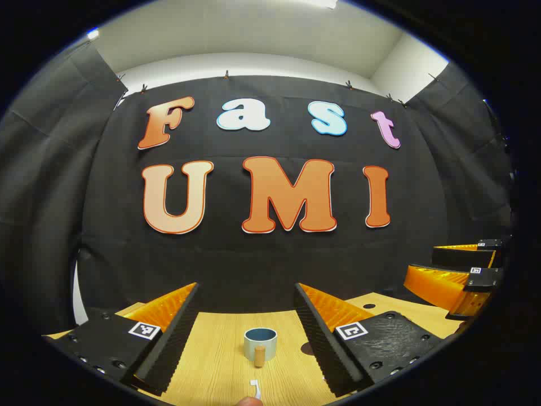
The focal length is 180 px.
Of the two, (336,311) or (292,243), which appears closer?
(336,311)

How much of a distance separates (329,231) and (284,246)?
0.20 meters

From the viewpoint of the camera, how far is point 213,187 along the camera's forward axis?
64.0 cm

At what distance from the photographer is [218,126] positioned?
0.68m

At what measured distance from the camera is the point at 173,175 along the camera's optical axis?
0.63 m

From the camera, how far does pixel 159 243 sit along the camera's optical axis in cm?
59.9

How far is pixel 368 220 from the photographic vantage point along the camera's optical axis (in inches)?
26.92

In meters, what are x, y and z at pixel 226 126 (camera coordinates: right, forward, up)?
(-0.175, 0.685, 0.369)

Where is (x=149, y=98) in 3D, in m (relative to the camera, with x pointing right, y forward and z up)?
(-0.626, 0.651, 0.659)

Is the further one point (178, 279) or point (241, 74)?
point (241, 74)

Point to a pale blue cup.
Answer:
[260,341]

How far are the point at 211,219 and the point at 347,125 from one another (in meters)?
0.80

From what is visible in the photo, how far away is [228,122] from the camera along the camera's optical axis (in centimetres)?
68.8

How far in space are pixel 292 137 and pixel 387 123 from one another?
0.55 metres

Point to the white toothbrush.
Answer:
[254, 382]

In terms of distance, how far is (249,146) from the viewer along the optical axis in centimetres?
68.8

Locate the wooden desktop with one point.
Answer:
(220, 366)

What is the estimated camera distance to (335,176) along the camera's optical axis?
0.71m

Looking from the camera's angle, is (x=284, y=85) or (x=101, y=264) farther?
(x=284, y=85)

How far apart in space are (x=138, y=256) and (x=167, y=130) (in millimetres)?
642
